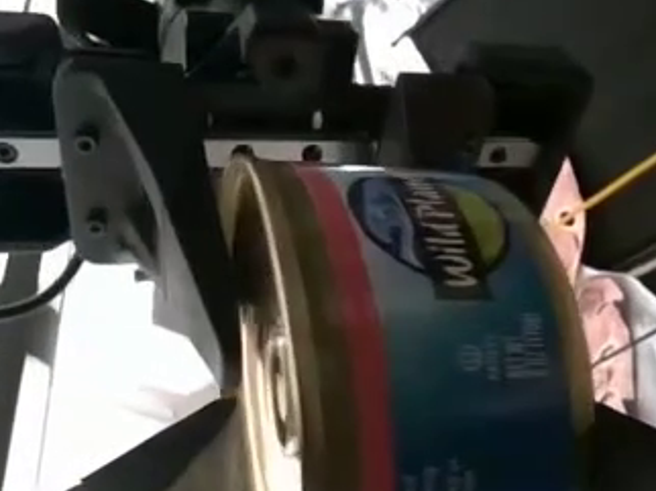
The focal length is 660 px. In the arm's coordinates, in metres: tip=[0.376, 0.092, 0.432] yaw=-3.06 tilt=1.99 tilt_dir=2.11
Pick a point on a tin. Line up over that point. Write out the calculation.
Tin: pixel (416, 373)
Going straight down, the gripper lands at: (533, 373)
Offset right in the image ≈ -0.017 m
Offset up in the image ≈ 0.003 m
Image right, in the arm's axes = (cos(yaw), sin(yaw)) = (cos(-3.06), sin(-3.06)) = (-0.997, -0.082)
Image up, in the arm's axes = (-sin(yaw), cos(yaw)) = (0.082, -0.997)
Move = offset right × image right + offset up × image up = -0.017 × (-0.997, -0.082) + 0.003 × (0.082, -0.997) = (0.017, -0.002) m
Target = tip + move = (0.376, 0.092) + (0.017, -0.002) = (0.393, 0.090) m
Length of the move = √(0.017² + (-0.002)²) = 0.017 m
Lined up before the move (within 0.02 m)? 0.017 < 0.02, so yes
